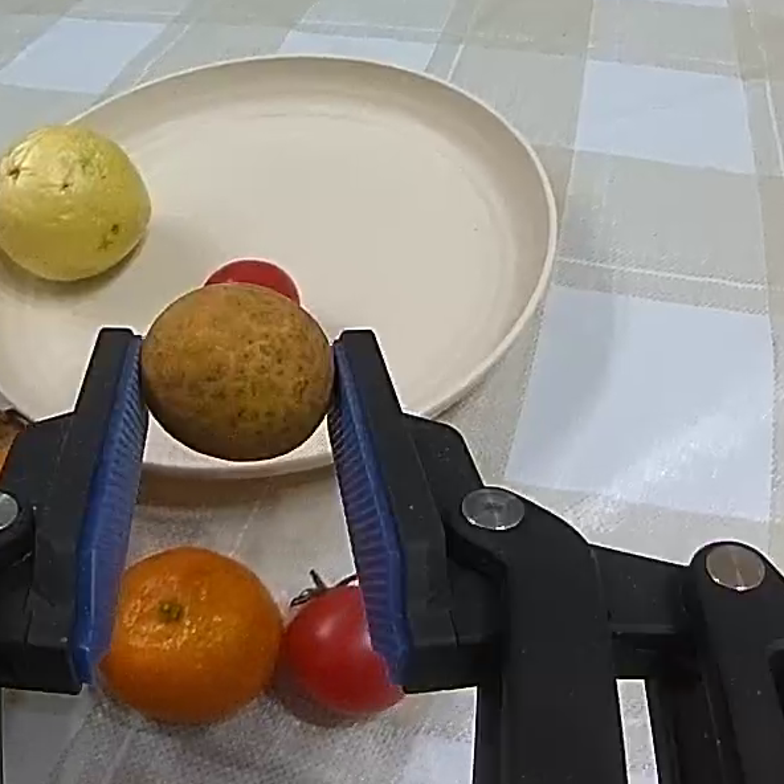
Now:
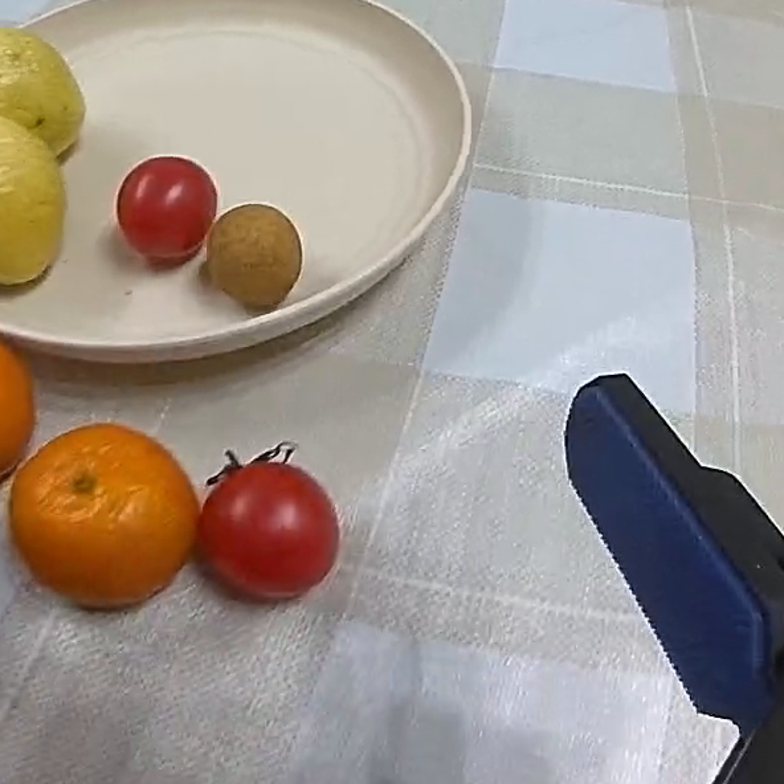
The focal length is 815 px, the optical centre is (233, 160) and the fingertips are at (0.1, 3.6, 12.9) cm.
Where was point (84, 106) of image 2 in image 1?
[154, 213]
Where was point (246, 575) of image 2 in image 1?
[328, 695]
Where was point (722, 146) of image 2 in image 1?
out of view
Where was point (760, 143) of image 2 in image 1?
out of view
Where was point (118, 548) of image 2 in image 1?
[205, 675]
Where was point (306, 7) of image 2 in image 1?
[385, 89]
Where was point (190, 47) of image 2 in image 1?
[268, 129]
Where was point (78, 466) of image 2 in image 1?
[166, 594]
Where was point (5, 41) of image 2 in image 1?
[74, 145]
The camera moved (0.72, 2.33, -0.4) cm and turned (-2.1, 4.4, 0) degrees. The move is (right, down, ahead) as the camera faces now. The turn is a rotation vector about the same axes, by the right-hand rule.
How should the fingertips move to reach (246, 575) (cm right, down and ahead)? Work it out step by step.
Match in image 1: (328, 695)
Lens distortion: too large to triangulate
Depth by eye ≈ 16.4 cm
Right of the camera ≈ 0.3 cm
Down from the camera ≈ 9.2 cm
From the fingertips = (right, down, depth) - fingertips = (0.3, 9.2, 16.4) - (0.1, 3.6, 12.9) = (0.2, 5.6, 3.5) cm
Between the fingers? no
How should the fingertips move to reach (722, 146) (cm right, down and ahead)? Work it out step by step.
Match in image 1: out of view, so can't triangulate
Depth by eye ≈ 27.9 cm
Right of the camera ≈ 19.2 cm
Down from the camera ≈ -0.6 cm
From the fingertips = (right, down, depth) - fingertips = (19.2, -0.6, 27.9) - (0.1, 3.6, 12.9) = (19.1, -4.2, 15.0) cm
Between the fingers? no
